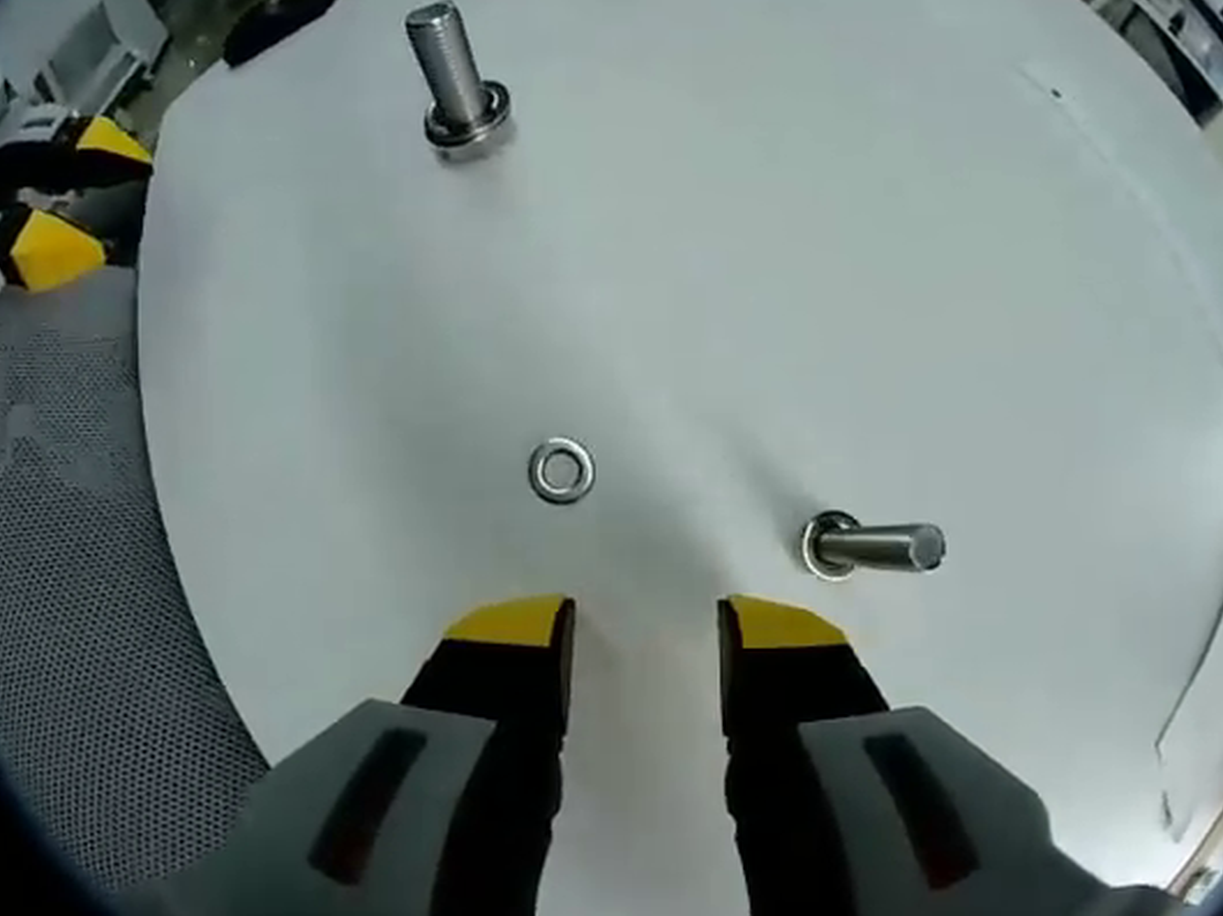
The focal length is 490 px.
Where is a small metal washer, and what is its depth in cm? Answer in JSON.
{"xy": [557, 448], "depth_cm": 14.3}
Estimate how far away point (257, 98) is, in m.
0.22
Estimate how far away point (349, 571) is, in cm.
13.4
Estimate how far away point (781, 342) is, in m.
0.15
